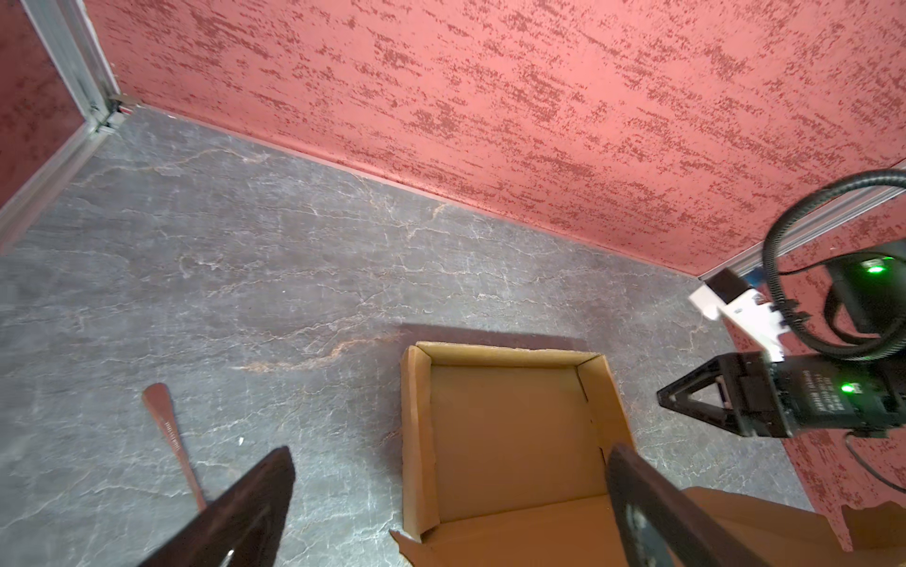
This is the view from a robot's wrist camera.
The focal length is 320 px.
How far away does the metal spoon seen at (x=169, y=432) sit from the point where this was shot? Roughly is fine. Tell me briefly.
Maybe 0.28 meters.
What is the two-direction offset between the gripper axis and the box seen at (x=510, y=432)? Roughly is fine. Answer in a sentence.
The gripper should go 0.08 meters to the right and 0.25 meters down.
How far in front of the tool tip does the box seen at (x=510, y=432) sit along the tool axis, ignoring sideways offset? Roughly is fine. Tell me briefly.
It's 0.21 meters.
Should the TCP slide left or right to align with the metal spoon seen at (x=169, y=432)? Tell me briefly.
Should be left.
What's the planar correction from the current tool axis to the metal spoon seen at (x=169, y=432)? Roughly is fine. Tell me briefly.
Shift 0.24 meters to the left and 0.15 meters down.
